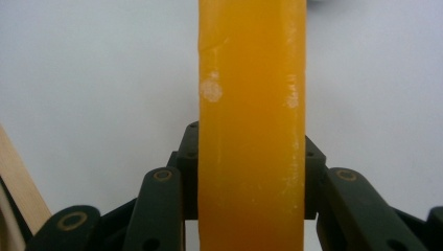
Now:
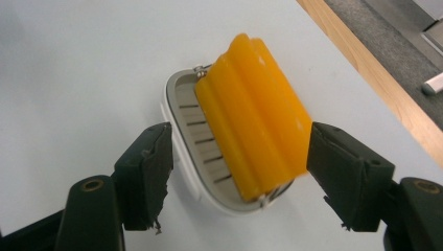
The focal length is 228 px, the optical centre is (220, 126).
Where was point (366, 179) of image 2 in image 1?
on the gripper
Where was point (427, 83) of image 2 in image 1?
out of view
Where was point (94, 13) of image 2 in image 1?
out of view
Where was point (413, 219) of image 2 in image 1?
on the gripper
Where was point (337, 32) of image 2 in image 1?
out of view
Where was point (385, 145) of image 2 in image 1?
out of view
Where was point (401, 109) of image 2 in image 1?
out of view
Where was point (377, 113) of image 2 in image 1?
out of view
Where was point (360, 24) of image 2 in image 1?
out of view
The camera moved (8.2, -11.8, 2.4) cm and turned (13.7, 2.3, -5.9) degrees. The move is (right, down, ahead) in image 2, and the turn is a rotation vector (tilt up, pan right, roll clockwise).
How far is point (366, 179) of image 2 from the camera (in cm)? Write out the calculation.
In image 1: it moves with the camera, so can't triangulate
Depth ≈ 6.8 cm
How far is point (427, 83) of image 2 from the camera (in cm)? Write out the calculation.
In image 1: out of view, so can't triangulate
Depth ≈ 113.8 cm
